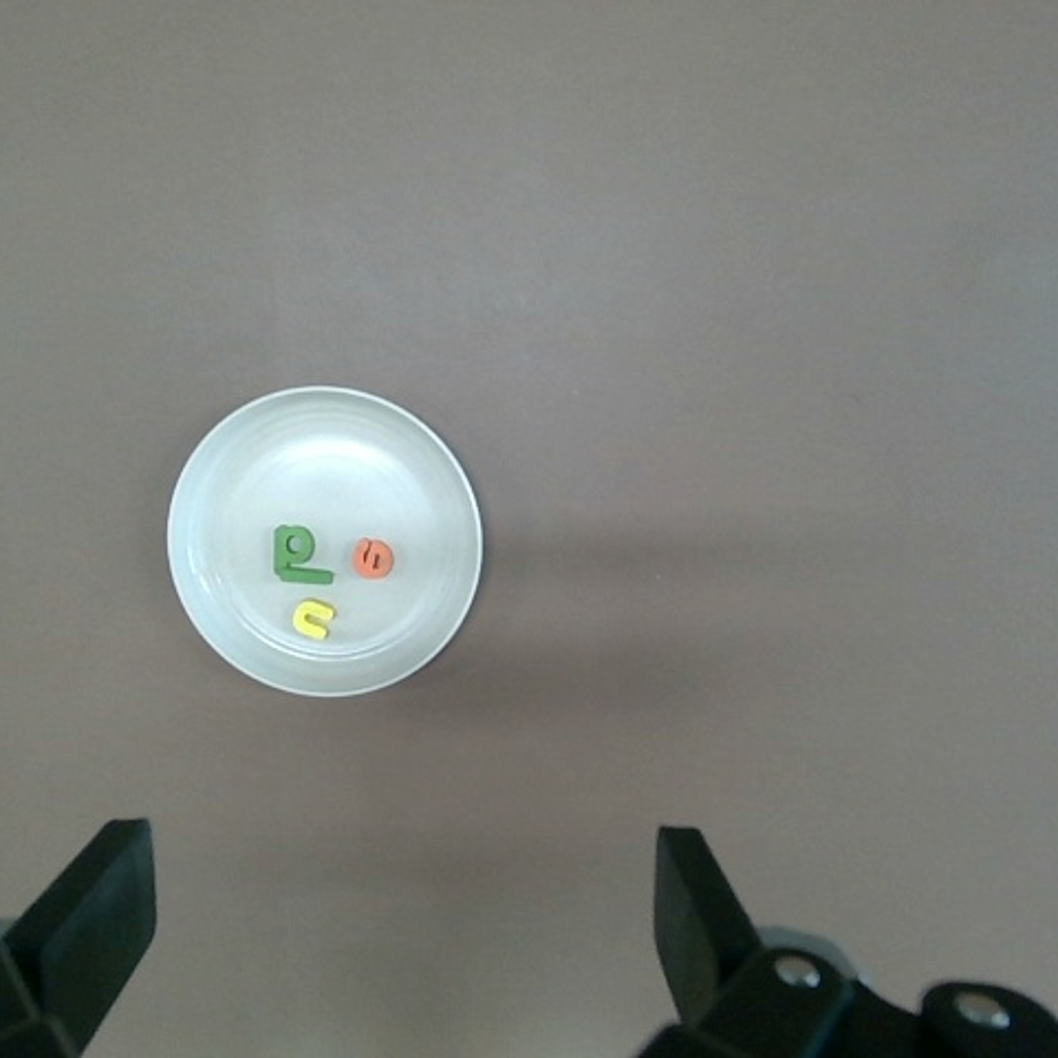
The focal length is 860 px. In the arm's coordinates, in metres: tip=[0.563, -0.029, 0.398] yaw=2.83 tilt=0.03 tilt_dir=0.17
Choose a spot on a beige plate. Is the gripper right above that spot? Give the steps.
Beige plate: at (327, 538)
Spot straight below the gripper: (459, 549)
Error right in the picture ~ -0.087 m
Error up in the picture ~ 0.006 m
Picture right, in the arm's axes = (cos(yaw), sin(yaw)) = (cos(2.83), sin(2.83)) = (-0.952, 0.307)
Picture up, in the arm's axes = (-sin(yaw), cos(yaw)) = (-0.307, -0.952)
Move = error right * picture right + error up * picture up = -0.087 * (-0.952, 0.307) + 0.006 * (-0.307, -0.952) = (0.081, -0.032) m
Target = tip + move = (0.563, -0.029) + (0.081, -0.032) = (0.644, -0.061) m
Length of the move = sqrt(0.081**2 + (-0.032)**2) = 0.087 m
Lined up (within 0.02 m)? 0.087 >= 0.02, so no
